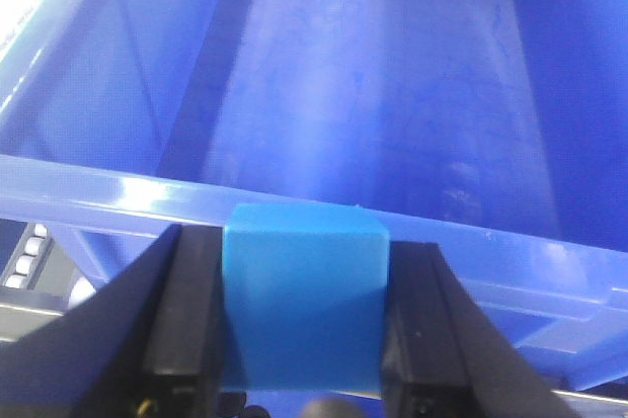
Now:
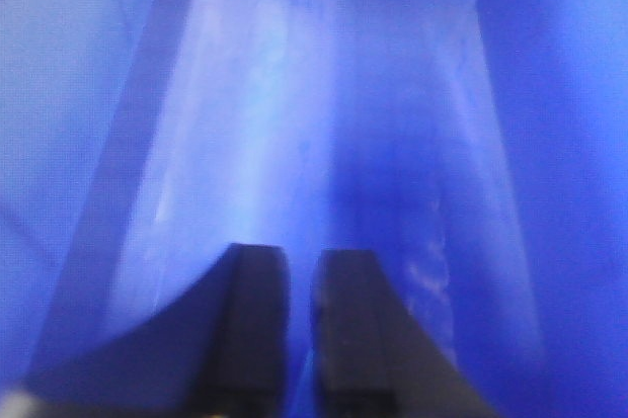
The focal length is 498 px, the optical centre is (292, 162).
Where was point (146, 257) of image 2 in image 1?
[229, 148]
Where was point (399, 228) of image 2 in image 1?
[438, 143]
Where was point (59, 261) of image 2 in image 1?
[163, 143]
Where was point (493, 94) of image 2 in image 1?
[523, 47]
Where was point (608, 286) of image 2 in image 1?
[615, 170]
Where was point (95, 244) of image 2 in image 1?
[189, 135]
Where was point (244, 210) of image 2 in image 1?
[308, 121]
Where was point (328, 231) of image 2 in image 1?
[378, 141]
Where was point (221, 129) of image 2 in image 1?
[288, 60]
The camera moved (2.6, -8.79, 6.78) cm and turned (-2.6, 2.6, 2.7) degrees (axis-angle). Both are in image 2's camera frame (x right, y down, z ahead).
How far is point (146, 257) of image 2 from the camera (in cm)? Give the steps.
Match in image 1: (229, 148)
Lens distortion: small
Without the rotation = (229, 148) rotated by (2.6, -2.6, -2.7) degrees = (205, 129)
Disparity in y = 129 - 257 = -128 px
Pixels from centre = 129 - 162 = -33 px
Depth = (focal length * move down - pixels from centre * move ahead) / disparity = (498 * (-8.79) - (-33) * 6.78) / (-128) = (-4377.42 - (-223.74)) / (-128) = -4153.68 / (-128) = 32.5 cm
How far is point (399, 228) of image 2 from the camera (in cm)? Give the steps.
Match in image 1: (438, 143)
Lens distortion: small
Without the rotation = (438, 143) rotated by (2.6, -2.6, -2.7) degrees = (413, 114)
Disparity in y = 114 - 228 = -114 px
Pixels from centre = 114 - 162 = -48 px
Depth = (focal length * move down - pixels from centre * move ahead) / disparity = (498 * (-8.79) - (-48) * 6.78) / (-114) = (-4377.42 - (-325.44)) / (-114) = -4051.98 / (-114) = 35.5 cm
